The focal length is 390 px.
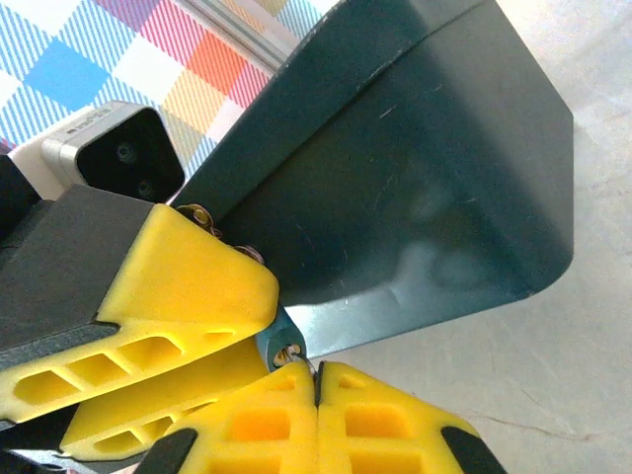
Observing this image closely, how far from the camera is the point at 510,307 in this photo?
5.78 inches

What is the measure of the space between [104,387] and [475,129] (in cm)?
9.5

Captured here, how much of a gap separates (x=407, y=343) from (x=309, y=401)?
4.66 inches

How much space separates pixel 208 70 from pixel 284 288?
27.62 inches

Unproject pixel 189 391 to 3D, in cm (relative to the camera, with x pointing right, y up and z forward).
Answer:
(-3.2, -4.0, 10.1)

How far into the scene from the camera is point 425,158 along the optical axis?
0.238ft

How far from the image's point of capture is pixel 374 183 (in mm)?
81

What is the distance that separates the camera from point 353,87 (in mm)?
72

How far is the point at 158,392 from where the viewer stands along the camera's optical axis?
10.2 cm

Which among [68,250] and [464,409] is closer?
[68,250]

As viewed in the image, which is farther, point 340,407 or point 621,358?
point 621,358

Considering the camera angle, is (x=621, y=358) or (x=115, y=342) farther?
(x=621, y=358)

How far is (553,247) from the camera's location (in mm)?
73

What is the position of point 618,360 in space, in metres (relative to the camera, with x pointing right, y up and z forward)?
(0.089, -0.036, 0.112)

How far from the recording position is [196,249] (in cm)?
9.4

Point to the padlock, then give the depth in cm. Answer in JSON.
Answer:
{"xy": [278, 342], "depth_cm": 9.8}

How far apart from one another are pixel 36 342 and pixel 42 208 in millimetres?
51

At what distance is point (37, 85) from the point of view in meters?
0.585
